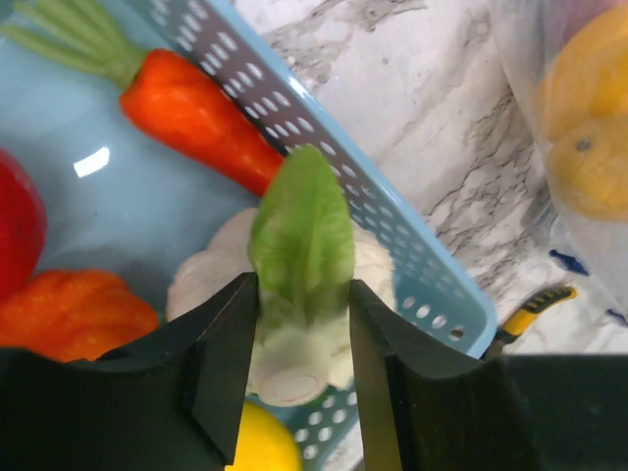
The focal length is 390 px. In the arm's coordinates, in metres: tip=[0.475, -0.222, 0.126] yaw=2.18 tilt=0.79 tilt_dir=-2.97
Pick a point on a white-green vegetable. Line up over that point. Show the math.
White-green vegetable: at (306, 247)
Spot straight below the gripper: (300, 288)
Gap right in the image ≈ 0.000 m
Gap up in the image ≈ 0.019 m
Image right, in the arm's axes = (cos(yaw), sin(yaw)) = (cos(2.18), sin(2.18)) = (-0.572, 0.820)
Image up, in the arm's axes = (-sin(yaw), cos(yaw)) = (-0.820, -0.572)
Move = gap right · image right + gap up · image up = 0.000 · (-0.572, 0.820) + 0.019 · (-0.820, -0.572) = (-0.016, -0.011) m
New position = tip + move = (0.475, -0.222) + (-0.016, -0.011) = (0.459, -0.233) m
Distance to move = √((-0.016)² + (-0.011)²) = 0.019 m
Already lined up (within 0.02 m)? 0.019 < 0.02, so yes
